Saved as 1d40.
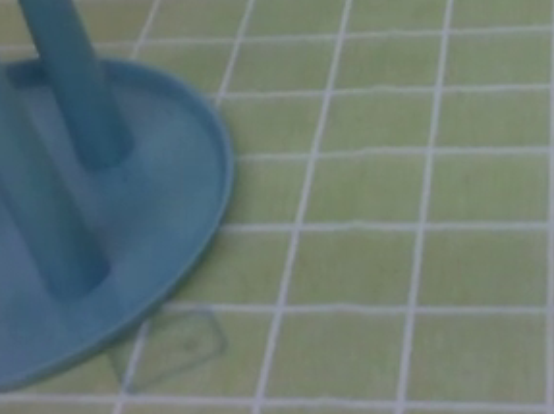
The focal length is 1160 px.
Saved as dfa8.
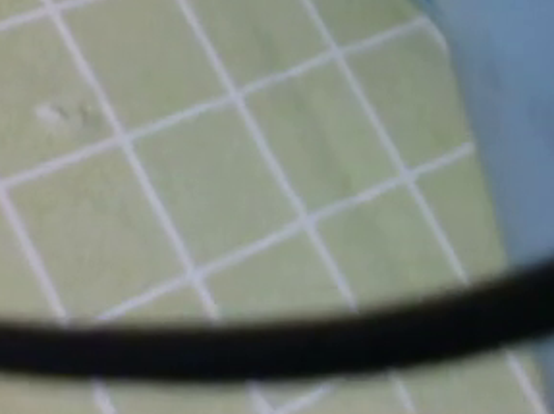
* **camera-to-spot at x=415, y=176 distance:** 39.6 centimeters.
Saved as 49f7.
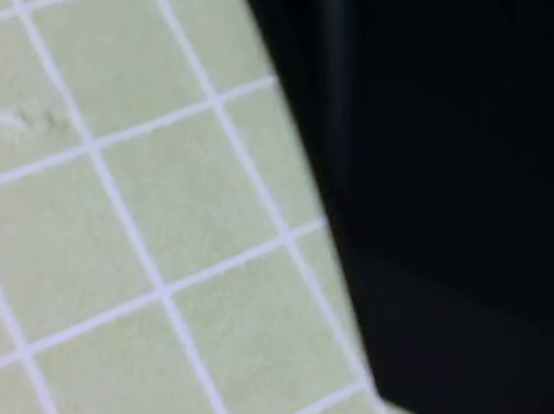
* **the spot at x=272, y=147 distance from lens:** 36.3 centimeters.
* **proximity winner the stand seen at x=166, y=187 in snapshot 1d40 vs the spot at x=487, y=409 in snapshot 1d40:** The spot at x=487, y=409 in snapshot 1d40.
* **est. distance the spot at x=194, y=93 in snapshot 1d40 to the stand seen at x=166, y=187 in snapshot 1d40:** 5.4 centimeters.
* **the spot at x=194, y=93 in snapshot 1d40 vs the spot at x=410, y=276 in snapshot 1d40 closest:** The spot at x=410, y=276 in snapshot 1d40.
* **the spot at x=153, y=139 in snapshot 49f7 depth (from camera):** 35.5 centimeters.
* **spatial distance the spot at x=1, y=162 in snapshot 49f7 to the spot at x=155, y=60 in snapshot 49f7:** 5.7 centimeters.
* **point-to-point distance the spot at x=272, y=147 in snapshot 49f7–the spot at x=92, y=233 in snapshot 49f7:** 6.2 centimeters.
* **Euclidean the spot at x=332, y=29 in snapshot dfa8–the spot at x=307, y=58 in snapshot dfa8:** 1.6 centimeters.
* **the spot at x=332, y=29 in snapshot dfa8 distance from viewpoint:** 41.0 centimeters.
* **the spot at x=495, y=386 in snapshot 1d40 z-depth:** 39.4 centimeters.
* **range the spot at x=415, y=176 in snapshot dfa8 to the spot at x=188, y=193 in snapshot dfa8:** 7.9 centimeters.
